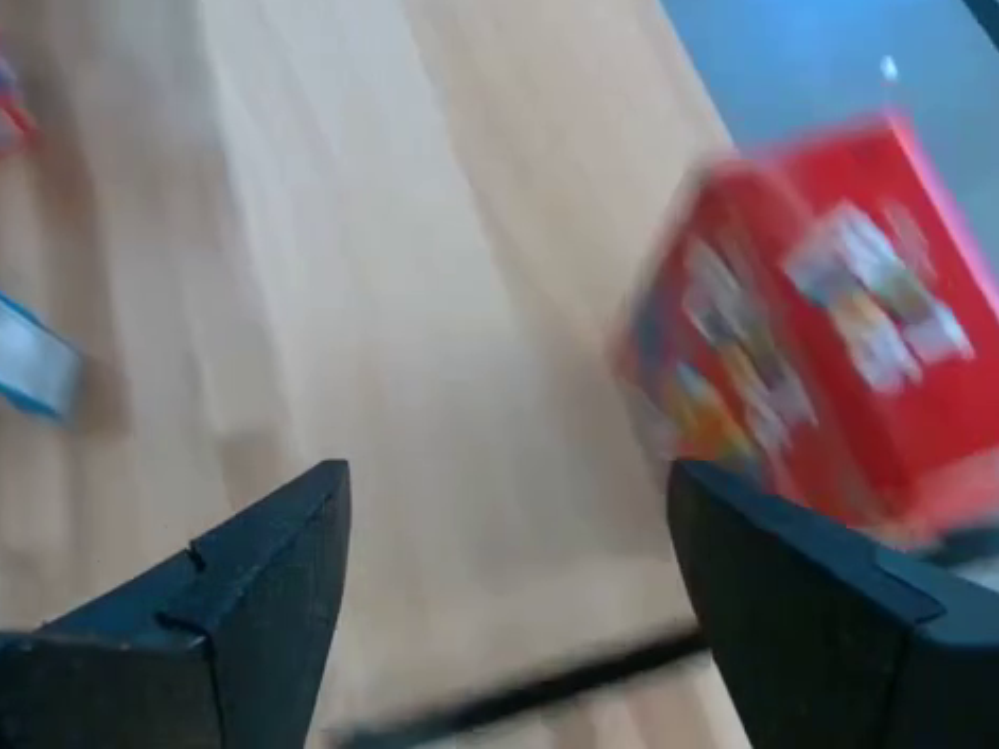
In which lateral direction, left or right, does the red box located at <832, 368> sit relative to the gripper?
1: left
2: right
2
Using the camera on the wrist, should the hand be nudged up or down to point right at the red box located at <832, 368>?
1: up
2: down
1
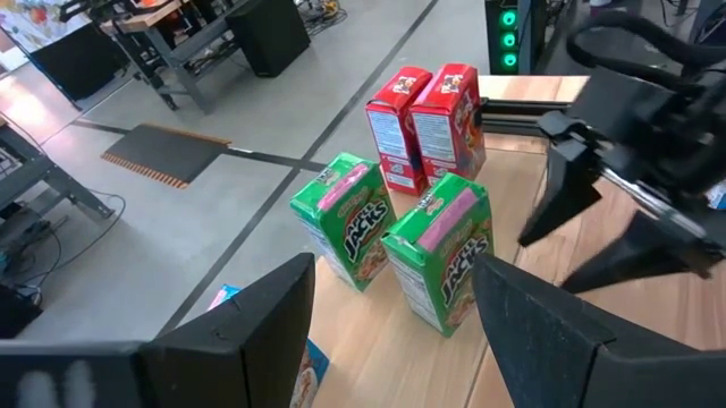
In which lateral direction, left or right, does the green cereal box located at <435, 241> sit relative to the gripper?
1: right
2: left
1
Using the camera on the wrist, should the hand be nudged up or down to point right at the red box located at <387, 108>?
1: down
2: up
2
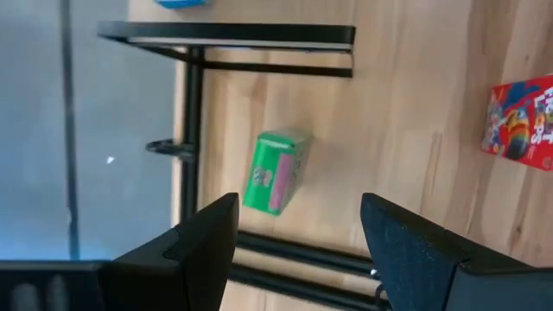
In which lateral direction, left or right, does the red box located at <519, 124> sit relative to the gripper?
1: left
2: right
2
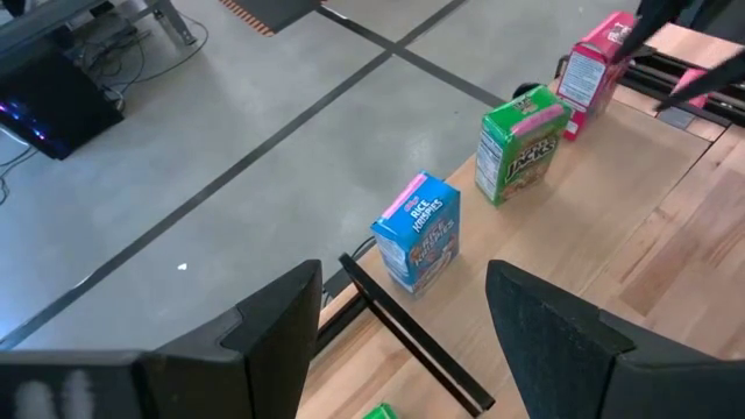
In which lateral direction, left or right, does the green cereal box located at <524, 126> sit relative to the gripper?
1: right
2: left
1
